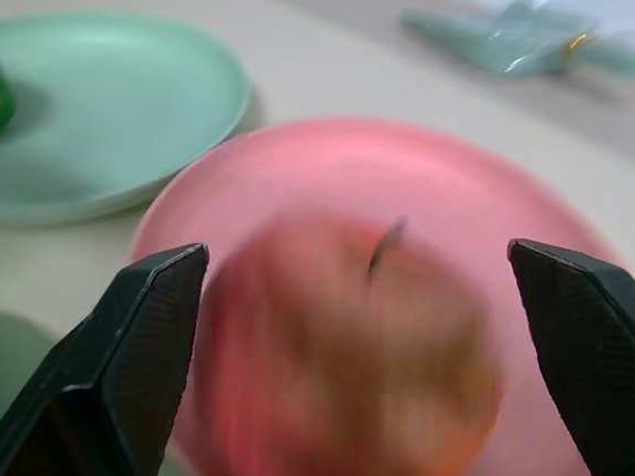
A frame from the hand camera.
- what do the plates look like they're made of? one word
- plastic
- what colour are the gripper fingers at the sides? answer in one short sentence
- the gripper fingers are black.
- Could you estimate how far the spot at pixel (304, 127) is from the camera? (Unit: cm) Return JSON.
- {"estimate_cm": 23.8}
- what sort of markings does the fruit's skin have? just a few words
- blurry streaks and patches
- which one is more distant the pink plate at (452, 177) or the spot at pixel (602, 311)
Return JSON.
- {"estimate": "pink plate at (452, 177)"}
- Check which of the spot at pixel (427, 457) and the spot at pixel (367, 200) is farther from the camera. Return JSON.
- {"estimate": "spot at pixel (367, 200)"}
